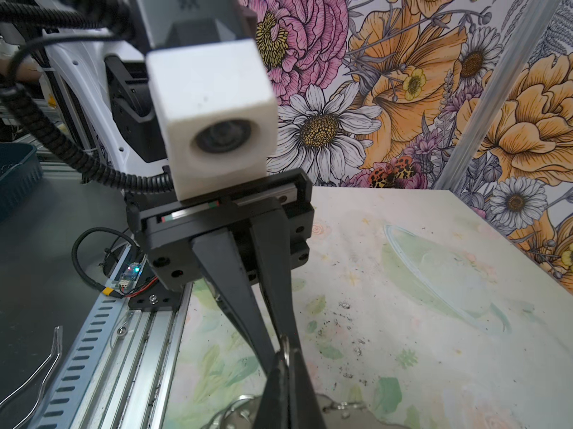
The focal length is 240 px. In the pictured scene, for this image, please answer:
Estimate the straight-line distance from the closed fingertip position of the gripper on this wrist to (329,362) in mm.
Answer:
259

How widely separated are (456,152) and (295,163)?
490 millimetres

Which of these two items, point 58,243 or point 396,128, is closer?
point 58,243

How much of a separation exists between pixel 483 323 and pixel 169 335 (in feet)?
1.591

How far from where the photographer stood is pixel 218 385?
28.1 centimetres

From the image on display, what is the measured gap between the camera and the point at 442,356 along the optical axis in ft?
1.084

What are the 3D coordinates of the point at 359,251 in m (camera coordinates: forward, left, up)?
(0.487, -0.148, -0.071)

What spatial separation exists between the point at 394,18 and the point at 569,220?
0.552 metres

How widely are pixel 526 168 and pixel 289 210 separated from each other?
2.374ft

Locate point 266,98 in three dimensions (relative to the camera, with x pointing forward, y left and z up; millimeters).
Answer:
(69, 5, 30)

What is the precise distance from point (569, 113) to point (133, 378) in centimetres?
89.6

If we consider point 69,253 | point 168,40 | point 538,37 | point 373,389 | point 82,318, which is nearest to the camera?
point 168,40

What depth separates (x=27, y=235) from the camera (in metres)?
0.439

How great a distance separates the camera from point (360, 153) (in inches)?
28.04

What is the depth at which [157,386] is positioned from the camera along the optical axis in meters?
0.280

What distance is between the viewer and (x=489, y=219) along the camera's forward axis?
2.174 ft

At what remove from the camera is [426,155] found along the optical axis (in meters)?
0.730

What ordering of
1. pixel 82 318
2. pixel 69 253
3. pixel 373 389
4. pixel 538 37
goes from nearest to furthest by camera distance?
pixel 373 389
pixel 82 318
pixel 69 253
pixel 538 37

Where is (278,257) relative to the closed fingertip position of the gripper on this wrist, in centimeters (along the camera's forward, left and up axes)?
(2.8, 0.6, 3.4)

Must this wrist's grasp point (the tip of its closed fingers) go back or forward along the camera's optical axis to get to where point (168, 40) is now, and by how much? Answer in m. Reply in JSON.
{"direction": "back", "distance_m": 0.031}

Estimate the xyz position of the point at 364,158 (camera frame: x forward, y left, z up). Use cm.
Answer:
(72.0, -23.1, 15.5)

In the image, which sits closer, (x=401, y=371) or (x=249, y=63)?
(x=249, y=63)

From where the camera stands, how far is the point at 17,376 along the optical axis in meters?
0.270

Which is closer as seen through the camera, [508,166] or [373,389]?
[373,389]

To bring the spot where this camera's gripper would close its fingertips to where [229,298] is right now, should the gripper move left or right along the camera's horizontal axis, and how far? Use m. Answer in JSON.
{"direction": "left", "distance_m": 0.028}

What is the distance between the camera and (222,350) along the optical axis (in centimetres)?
31.3

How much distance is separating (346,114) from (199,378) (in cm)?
63.0
